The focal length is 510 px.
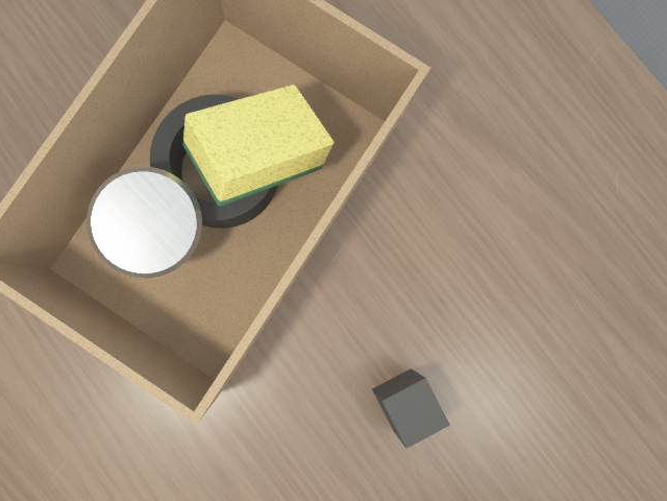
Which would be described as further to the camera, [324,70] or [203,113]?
[324,70]

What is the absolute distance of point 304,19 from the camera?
0.401 meters

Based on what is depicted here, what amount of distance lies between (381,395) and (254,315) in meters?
0.132

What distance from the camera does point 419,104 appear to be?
49.9 cm

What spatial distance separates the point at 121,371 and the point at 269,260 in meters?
0.172

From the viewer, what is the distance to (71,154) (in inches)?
14.91

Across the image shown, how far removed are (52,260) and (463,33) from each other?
1.453 ft

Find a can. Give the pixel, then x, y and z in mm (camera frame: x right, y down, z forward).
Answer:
[144, 221], at (-143, -22, 379)

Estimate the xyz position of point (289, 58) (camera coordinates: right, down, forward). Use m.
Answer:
(-0.043, -0.182, 0.486)

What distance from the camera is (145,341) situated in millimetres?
429

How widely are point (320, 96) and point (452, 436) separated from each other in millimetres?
337

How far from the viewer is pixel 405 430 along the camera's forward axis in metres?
0.417

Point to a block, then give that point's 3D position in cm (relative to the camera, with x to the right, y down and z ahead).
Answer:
(411,407), at (6.2, 12.6, 41.9)

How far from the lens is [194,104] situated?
0.430 m

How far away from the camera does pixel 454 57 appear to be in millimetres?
506

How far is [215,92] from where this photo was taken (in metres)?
0.482

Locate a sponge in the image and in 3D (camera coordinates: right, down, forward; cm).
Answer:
(255, 143), at (-5.7, -7.9, 37.4)

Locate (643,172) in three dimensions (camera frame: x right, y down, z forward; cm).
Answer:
(29.3, -7.4, 50.9)
